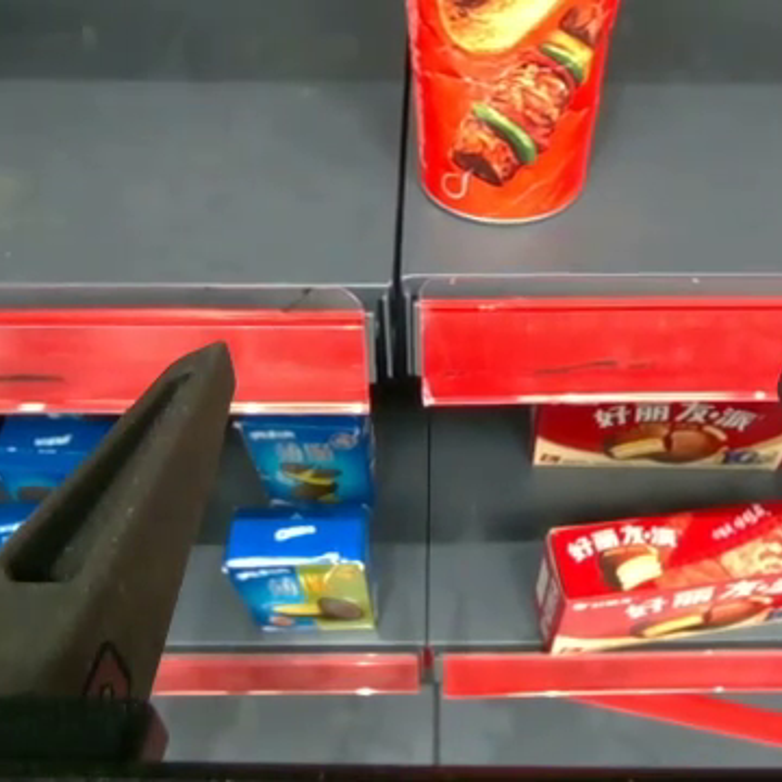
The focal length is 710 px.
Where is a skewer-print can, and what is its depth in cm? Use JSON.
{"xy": [509, 98], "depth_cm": 22.2}
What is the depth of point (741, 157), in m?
0.28
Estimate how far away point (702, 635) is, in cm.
52.7
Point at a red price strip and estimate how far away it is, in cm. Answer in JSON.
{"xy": [750, 346], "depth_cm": 24.7}
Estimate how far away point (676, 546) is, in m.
0.48
